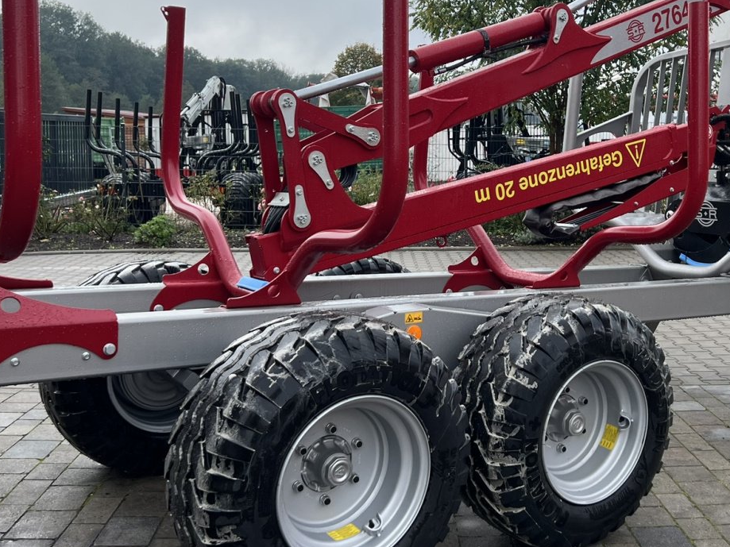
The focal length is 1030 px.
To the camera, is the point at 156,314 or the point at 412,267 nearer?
the point at 156,314

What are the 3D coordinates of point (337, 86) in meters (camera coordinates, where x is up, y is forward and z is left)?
(0.82, 4.50, 0.12)

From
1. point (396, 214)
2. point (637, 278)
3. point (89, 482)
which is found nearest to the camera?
point (396, 214)

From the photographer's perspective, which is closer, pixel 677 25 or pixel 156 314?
pixel 156 314

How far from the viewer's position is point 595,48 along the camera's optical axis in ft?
15.3

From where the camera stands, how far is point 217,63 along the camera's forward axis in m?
17.6

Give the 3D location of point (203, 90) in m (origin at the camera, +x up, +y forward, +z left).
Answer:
(3.03, 17.26, 2.66)

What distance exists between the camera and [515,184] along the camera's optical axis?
409 cm

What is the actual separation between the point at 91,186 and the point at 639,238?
13.9 m

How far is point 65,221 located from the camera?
14.8m

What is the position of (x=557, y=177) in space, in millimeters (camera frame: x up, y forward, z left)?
(392, 4148, -784)

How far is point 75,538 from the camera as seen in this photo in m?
4.00

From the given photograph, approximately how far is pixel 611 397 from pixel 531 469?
57 cm

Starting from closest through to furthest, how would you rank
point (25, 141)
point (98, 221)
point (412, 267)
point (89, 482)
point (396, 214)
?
point (25, 141)
point (396, 214)
point (89, 482)
point (412, 267)
point (98, 221)

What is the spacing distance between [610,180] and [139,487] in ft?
7.88

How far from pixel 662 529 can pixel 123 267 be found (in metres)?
2.62

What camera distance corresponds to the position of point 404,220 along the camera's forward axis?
3904 millimetres

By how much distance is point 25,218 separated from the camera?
266 cm

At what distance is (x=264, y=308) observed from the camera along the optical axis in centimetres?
385

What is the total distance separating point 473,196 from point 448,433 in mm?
1079

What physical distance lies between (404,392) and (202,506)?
69 centimetres

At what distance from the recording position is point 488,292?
4136mm
